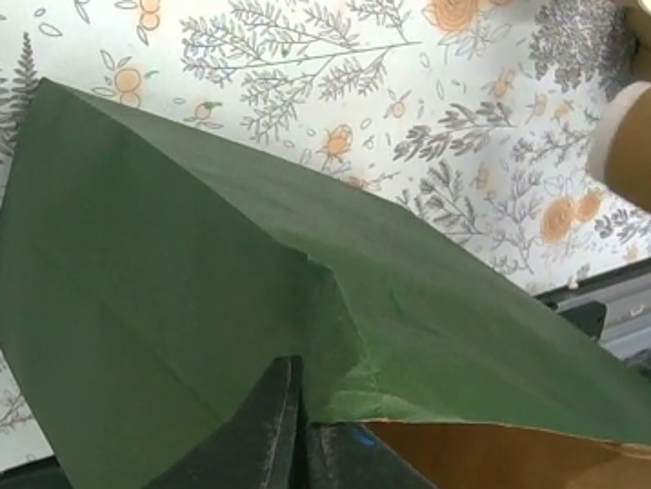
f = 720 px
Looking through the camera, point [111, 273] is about 22.1 cm away.
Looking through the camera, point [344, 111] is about 42.3 cm away.
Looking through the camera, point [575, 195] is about 58.6 cm away.
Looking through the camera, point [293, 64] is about 39.2 cm away.
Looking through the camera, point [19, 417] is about 36.4 cm away.
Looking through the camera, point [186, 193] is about 20.3 cm away.
